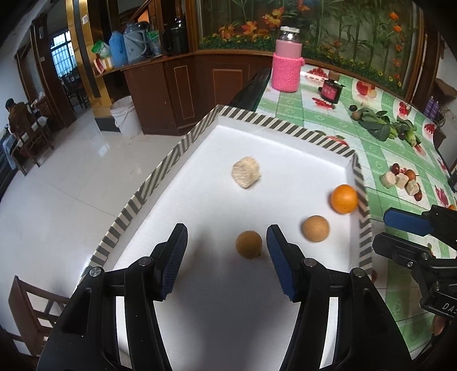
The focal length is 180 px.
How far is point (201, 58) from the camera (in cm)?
105.9
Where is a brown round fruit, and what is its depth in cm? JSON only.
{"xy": [248, 244], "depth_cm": 14.5}
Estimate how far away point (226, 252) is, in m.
0.155
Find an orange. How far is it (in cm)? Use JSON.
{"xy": [343, 199], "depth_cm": 16.5}
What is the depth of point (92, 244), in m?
0.907
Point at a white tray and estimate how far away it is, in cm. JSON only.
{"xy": [227, 316], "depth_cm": 11.9}
